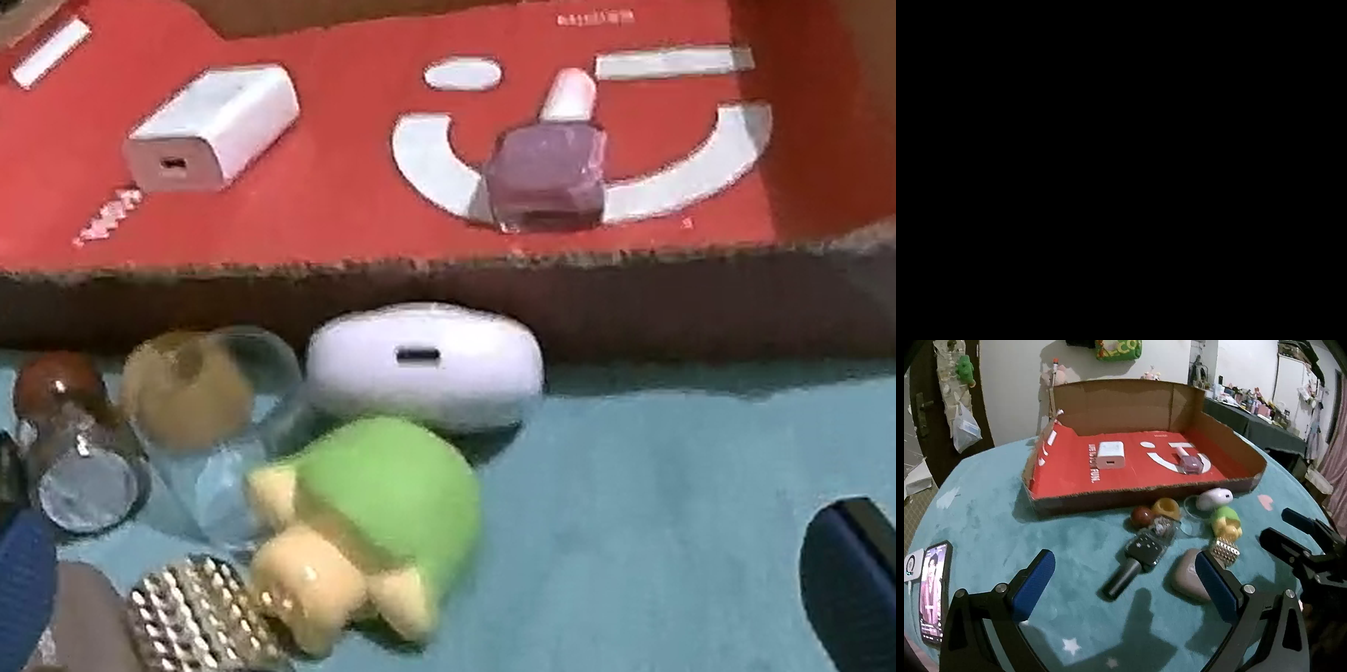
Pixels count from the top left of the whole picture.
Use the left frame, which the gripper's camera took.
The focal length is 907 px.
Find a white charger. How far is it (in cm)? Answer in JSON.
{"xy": [214, 123], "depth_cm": 31.9}
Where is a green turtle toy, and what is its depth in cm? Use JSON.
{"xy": [370, 532], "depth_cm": 15.3}
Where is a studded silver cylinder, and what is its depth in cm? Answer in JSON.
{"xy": [214, 648], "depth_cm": 14.4}
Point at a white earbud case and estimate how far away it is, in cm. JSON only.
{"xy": [422, 361], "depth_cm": 17.7}
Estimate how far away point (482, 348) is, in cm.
18.0
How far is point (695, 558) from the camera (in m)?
0.166
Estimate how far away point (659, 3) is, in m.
0.398
